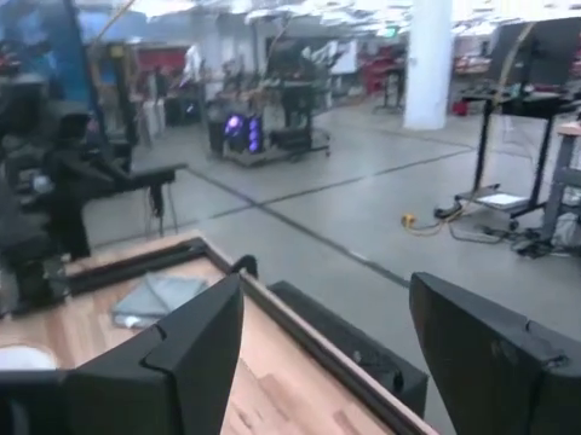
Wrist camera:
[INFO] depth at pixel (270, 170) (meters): 4.68
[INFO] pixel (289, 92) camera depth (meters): 4.80
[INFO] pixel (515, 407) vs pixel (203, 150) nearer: pixel (515, 407)
